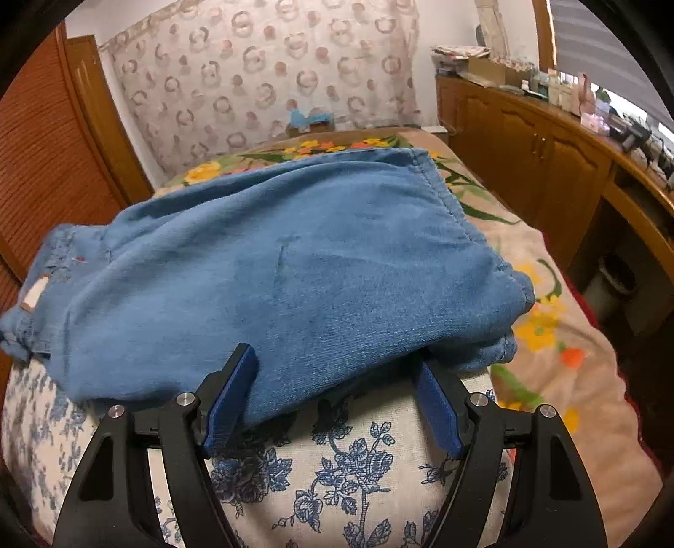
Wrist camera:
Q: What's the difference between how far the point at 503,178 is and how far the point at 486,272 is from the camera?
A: Estimated 39.6 inches.
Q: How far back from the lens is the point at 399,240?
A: That's 6.3 inches.
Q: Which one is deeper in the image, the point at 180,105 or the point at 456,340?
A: The point at 180,105 is the farther one.
